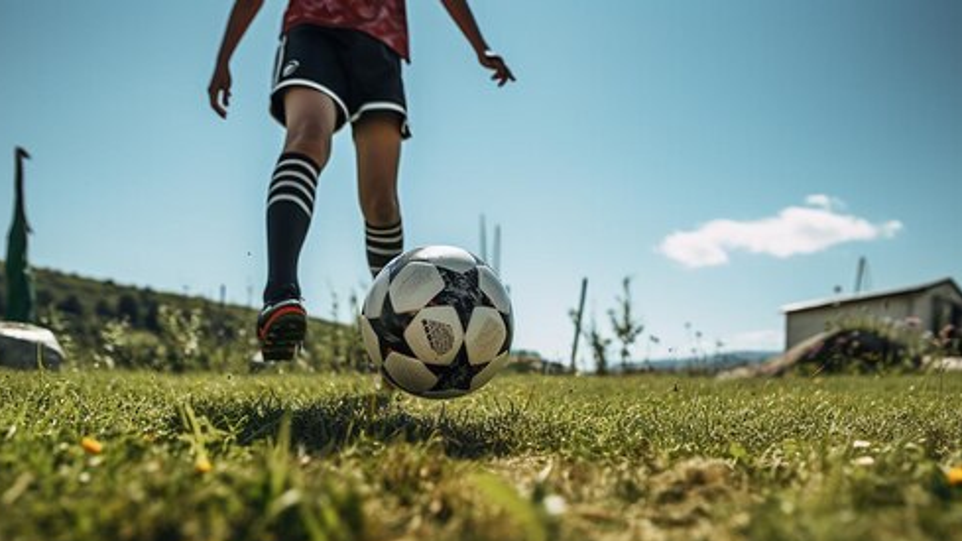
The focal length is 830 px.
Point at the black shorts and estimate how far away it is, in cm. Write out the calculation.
Position in the image: (339, 73)
Edges: (276, 54), (404, 91)
Span in pixels = √((404 - 276)² + (91 - 54)²) = 133 px
Real span ≈ 27.8 cm
Depth = focal length × real span / span in pixels = 830 × 27.8 / 133 = 173.5 cm
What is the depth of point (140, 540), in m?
0.750
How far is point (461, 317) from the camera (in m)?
1.399
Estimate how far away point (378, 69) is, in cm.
176.3
